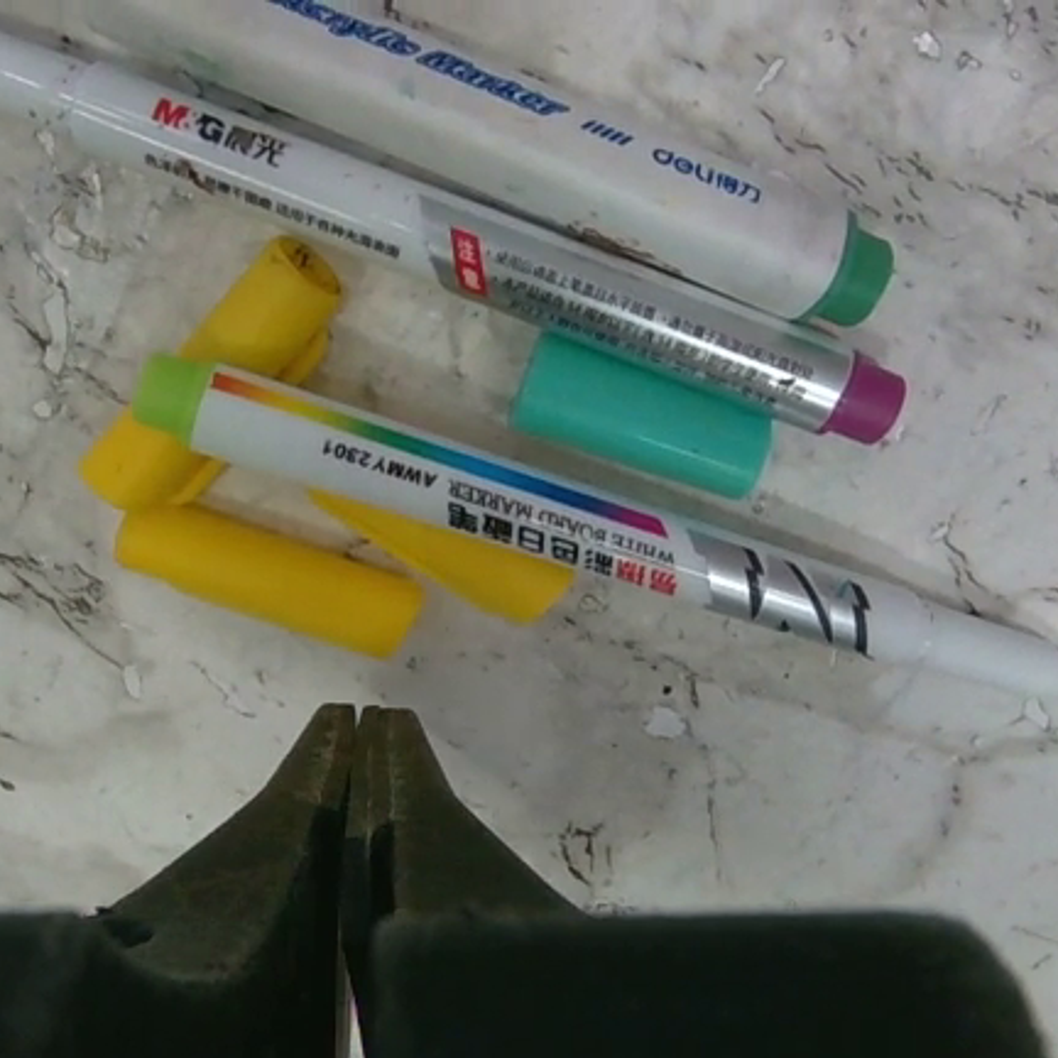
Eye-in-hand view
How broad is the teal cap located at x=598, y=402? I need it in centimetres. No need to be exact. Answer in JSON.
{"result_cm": 1}
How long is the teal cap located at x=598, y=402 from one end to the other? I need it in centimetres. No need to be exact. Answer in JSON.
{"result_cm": 3}
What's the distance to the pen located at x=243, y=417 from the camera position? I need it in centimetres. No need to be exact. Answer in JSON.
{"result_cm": 12}
